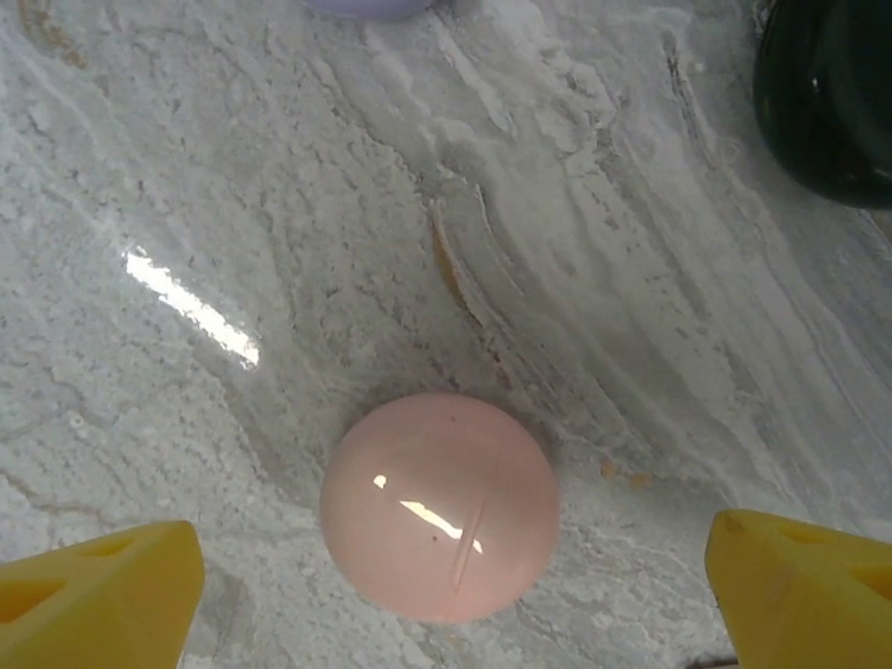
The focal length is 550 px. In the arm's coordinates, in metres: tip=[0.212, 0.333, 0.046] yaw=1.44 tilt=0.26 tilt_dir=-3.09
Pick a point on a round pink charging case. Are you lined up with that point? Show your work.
Round pink charging case: at (442, 506)
Where the gripper would land: (456, 510)
Error right in the image ≈ -0.003 m
Error up in the image ≈ 0.001 m
Image right, in the arm's axes = (cos(yaw), sin(yaw)) = (cos(1.44), sin(1.44)) = (0.130, 0.991)
Image up, in the arm's axes = (-sin(yaw), cos(yaw)) = (-0.991, 0.130)
Move = error right × image right + error up × image up = -0.003 × (0.130, 0.991) + 0.001 × (-0.991, 0.130) = (-0.001, -0.003) m
New position = tip + move = (0.212, 0.333) + (-0.001, -0.003) = (0.211, 0.330) m
Distance to move = √((-0.001)² + (-0.003)²) = 0.003 m
Lined up (within 0.02 m)? 0.003 < 0.02, so yes
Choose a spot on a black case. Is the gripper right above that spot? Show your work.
Black case: at (829, 99)
Where the gripper would land: (456, 510)
Error right in the image ≈ 0.058 m
Error up in the image ≈ 0.072 m
Image right, in the arm's axes = (cos(yaw), sin(yaw)) = (cos(1.44), sin(1.44)) = (0.130, 0.991)
Image up, in the arm's axes = (-sin(yaw), cos(yaw)) = (-0.991, 0.130)
Move = error right × image right + error up × image up = 0.058 × (0.130, 0.991) + 0.072 × (-0.991, 0.130) = (-0.064, 0.067) m
New position = tip + move = (0.212, 0.333) + (-0.064, 0.067) = (0.148, 0.400) m
Distance to move = √((-0.064)² + 0.067²) = 0.093 m
Lined up (within 0.02 m)? 0.093 ≥ 0.02, so no
